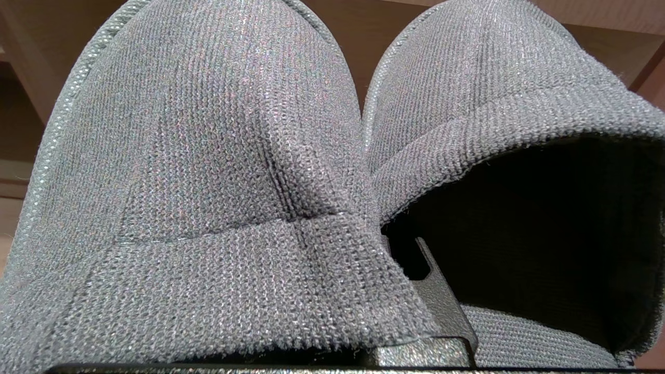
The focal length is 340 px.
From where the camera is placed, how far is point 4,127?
1.012m

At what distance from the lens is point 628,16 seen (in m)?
0.553

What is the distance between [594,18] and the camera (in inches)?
22.01

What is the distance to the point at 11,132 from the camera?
3.277 feet

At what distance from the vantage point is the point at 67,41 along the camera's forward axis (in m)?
0.746

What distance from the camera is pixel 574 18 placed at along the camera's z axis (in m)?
0.560

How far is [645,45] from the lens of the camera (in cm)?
59.5

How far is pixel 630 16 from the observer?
0.555 metres

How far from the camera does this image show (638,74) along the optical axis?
0.608m
